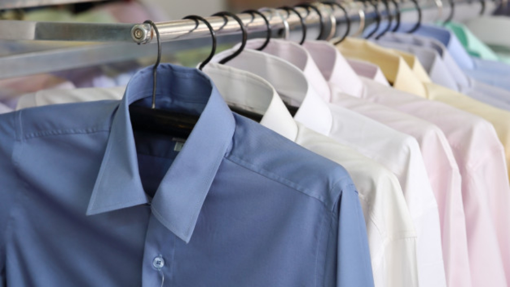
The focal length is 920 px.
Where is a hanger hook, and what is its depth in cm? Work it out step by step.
Position in the image: (157, 60)
Edge pixels: (153, 22), (154, 108)
Span in pixels = sqrt((154 - 153)**2 + (108 - 22)**2) = 86 px
Real span ~ 9.3 cm
Distance from the camera = focal length * real span / span in pixels = 920 * 9.3 / 86 = 99.5 cm
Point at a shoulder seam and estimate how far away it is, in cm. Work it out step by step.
Position in the image: (284, 180)
Edge pixels: (225, 157), (335, 202)
Span in pixels = sqrt((335 - 225)**2 + (202 - 157)**2) = 119 px
Real span ~ 11.7 cm
Distance from the camera = focal length * real span / span in pixels = 920 * 11.7 / 119 = 90.5 cm
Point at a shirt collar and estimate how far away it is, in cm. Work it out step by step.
Position in the image: (192, 155)
Edge pixels: (143, 203), (197, 70)
Span in pixels = sqrt((197 - 143)**2 + (203 - 70)**2) = 144 px
Real span ~ 14.5 cm
Distance from the camera = focal length * real span / span in pixels = 920 * 14.5 / 144 = 92.6 cm
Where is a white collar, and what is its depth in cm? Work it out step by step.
Position in the image: (285, 86)
Edge pixels: (234, 47), (331, 121)
Span in pixels = sqrt((331 - 234)**2 + (121 - 47)**2) = 122 px
Real span ~ 14.3 cm
Distance from the camera = focal length * real span / span in pixels = 920 * 14.3 / 122 = 107.8 cm
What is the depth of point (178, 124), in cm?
99.0
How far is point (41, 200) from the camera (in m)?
1.017
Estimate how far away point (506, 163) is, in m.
1.089
